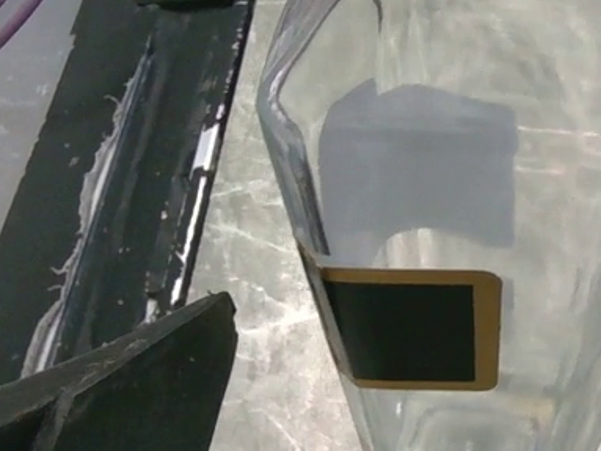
What's the distance from my viewpoint to the spot at pixel <382, 337>? Roughly is fine. Roughly 12 cm from the viewpoint.
Taking 70 cm as the threshold, is the spot at pixel <21, 359> beyond it from the camera? Return a boolean. false
What's the range from the camera to the spot at pixel <110, 115>? Roughly is fine. Depth: 46 cm.
What distance separates the spot at pixel <234, 393> from the camera? Roughly is fine. That's 34 cm.
how far away is the spot at pixel <170, 69> from the camera in this shot
Roughly is fine. 47 cm or so.
Which is further into the scene, the spot at pixel <27, 329> or the spot at pixel <80, 95>? The spot at pixel <80, 95> is more distant.
How far apart, point to point, are the spot at pixel <27, 329> and the spot at pixel <110, 115>? Roughly is fine. 14 cm
